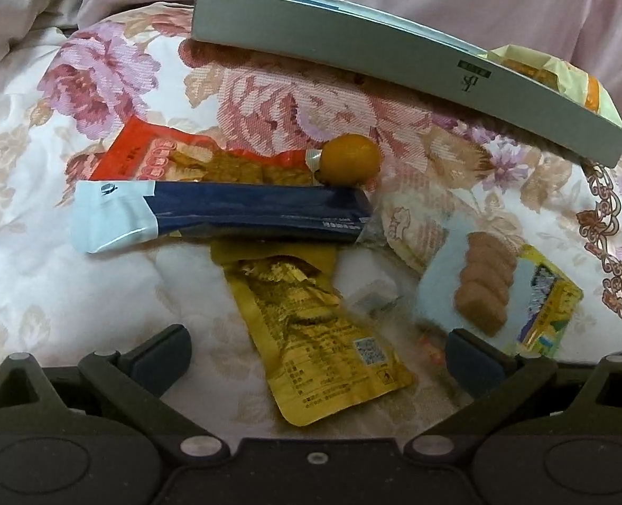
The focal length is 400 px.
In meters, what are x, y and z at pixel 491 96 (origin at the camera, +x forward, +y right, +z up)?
(0.235, 0.124, 0.106)

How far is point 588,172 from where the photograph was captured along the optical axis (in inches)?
11.14

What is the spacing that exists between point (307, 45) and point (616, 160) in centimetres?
27.3

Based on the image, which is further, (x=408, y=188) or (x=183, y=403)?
(x=408, y=188)

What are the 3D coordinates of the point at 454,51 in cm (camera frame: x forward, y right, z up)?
(21.5, 9.1, 12.7)

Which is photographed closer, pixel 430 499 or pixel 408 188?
pixel 430 499

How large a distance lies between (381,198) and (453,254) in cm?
5.6

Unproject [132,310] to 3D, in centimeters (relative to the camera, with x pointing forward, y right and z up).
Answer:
(15.4, -7.6, -2.5)

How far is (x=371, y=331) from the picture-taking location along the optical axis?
17.8cm

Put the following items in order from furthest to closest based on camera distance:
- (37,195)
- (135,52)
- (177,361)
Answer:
1. (135,52)
2. (37,195)
3. (177,361)

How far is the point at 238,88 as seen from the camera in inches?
9.91

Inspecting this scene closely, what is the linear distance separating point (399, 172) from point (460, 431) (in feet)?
0.745

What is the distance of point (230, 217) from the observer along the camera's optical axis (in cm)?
18.5

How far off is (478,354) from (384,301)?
0.091 meters

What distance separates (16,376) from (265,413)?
0.307ft

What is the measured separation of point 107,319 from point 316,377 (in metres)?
0.089

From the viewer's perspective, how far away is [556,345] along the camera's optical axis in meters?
0.197

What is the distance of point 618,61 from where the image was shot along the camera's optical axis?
492 mm

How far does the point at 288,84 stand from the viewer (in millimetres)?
254

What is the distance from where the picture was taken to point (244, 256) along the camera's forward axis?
19.0cm

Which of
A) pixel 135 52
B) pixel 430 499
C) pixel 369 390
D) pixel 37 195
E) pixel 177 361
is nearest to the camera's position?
pixel 430 499

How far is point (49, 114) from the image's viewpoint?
0.217 meters
